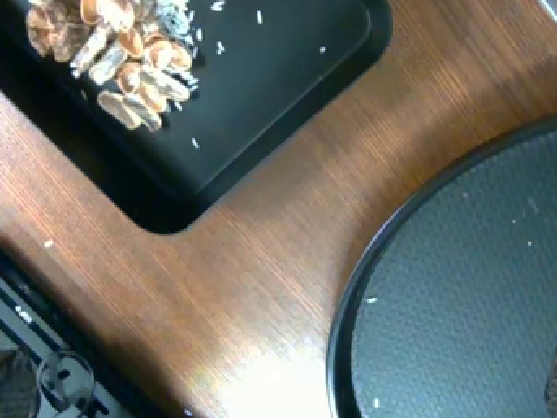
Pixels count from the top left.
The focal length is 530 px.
| camera range to the spot at (366, 111) | 12.2 in |
| the spot at (242, 313) or the spot at (416, 82) in front | the spot at (416, 82) |
| farther object (the spot at (382, 270) | the spot at (246, 387)) | the spot at (246, 387) |
| direct distance the spot at (242, 313)–the spot at (416, 82) | 7.6 in |
| the spot at (419, 343) depth estimate | 14.1 in |
| depth of the spot at (486, 192) | 12.3 in |
